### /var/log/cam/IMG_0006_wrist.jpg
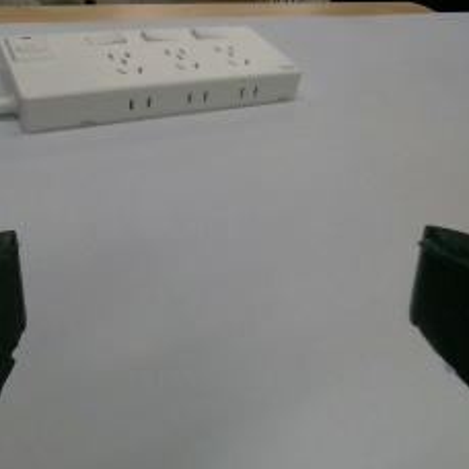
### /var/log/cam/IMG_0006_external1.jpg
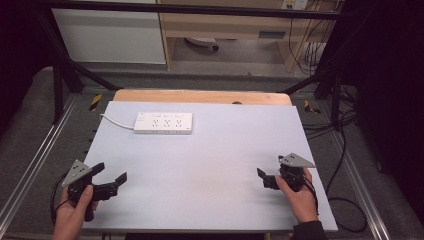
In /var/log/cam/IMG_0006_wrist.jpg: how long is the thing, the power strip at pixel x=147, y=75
About 8.4 in.

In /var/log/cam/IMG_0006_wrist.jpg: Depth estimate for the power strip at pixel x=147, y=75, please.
About 12.0 in.

